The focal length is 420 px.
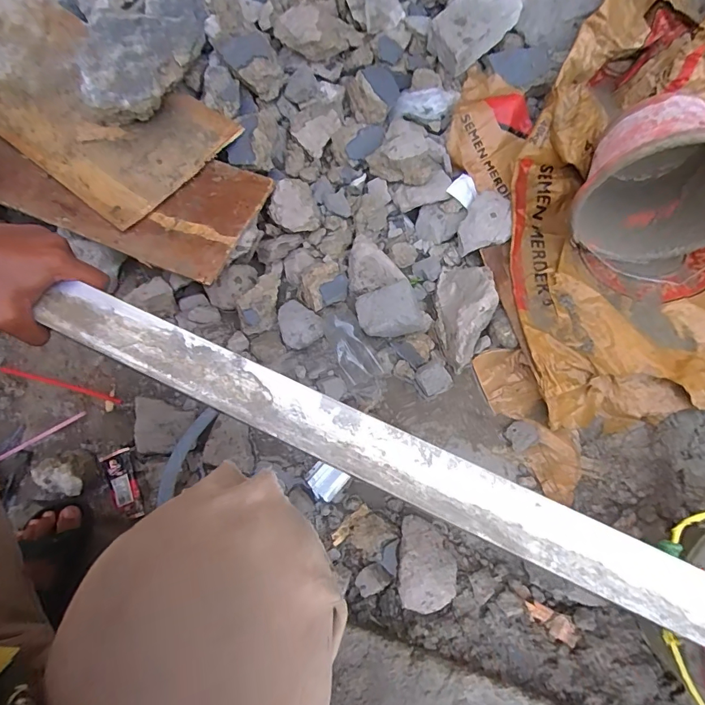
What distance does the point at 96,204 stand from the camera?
2.494 ft

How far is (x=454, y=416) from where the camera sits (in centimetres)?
70.1

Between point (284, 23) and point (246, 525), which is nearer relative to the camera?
point (246, 525)

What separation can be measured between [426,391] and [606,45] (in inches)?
29.84

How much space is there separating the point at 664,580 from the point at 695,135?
0.536 meters

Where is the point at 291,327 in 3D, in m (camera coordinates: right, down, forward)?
(-0.108, -0.044, 0.743)

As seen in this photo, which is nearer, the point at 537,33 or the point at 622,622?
the point at 622,622

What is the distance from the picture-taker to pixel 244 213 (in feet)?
2.422

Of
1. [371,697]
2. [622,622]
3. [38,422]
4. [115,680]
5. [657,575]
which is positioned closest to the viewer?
[115,680]

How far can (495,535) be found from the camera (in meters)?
0.327

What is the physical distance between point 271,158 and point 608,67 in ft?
2.496

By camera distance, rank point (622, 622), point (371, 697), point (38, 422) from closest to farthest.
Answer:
1. point (371, 697)
2. point (622, 622)
3. point (38, 422)

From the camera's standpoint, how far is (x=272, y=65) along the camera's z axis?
84.7 centimetres

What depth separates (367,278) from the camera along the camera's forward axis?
762 millimetres

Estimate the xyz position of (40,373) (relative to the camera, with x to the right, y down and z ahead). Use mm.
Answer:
(-564, 37, 767)

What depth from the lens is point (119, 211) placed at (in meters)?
0.740

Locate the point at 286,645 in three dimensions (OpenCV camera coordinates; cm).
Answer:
(-3.3, 14.7, 21.3)

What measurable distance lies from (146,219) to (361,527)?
0.633 meters

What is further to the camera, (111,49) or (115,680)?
(111,49)

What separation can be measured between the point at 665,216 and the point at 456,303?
0.386 meters

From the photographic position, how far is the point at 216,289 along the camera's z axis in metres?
0.757

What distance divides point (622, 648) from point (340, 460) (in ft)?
1.737

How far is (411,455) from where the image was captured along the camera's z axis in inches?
13.70
